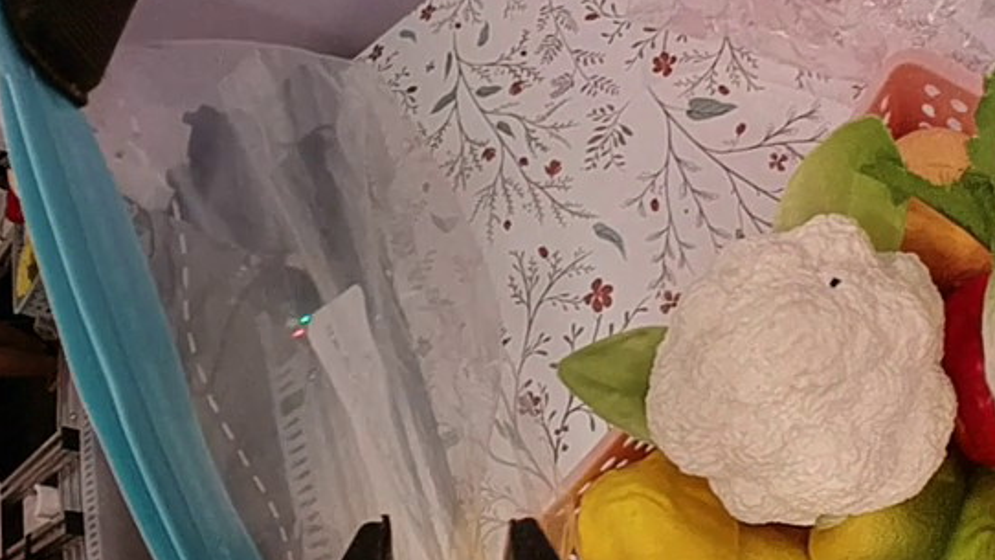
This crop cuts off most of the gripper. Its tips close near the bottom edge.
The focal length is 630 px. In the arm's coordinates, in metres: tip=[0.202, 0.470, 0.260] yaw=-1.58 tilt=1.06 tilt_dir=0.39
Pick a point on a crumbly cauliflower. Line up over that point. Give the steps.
Crumbly cauliflower: pixel (801, 392)
Spot straight below the gripper: (448, 543)
Error right in the image ≈ 0.053 m
Error up in the image ≈ 0.032 m
Image right, in the arm's axes = (cos(yaw), sin(yaw)) = (cos(-1.58), sin(-1.58)) = (-0.009, -1.000)
Image up, in the arm's axes = (-sin(yaw), cos(yaw)) = (1.000, -0.009)
Move = error right × image right + error up × image up = 0.053 × (-0.009, -1.000) + 0.032 × (1.000, -0.009) = (0.032, -0.053) m
New position = tip + move = (0.202, 0.470) + (0.032, -0.053) = (0.234, 0.417) m
Length of the move = √(0.032² + (-0.053)²) = 0.062 m
Lined up before the move (within 0.02 m)? 0.062 ≥ 0.02, so no
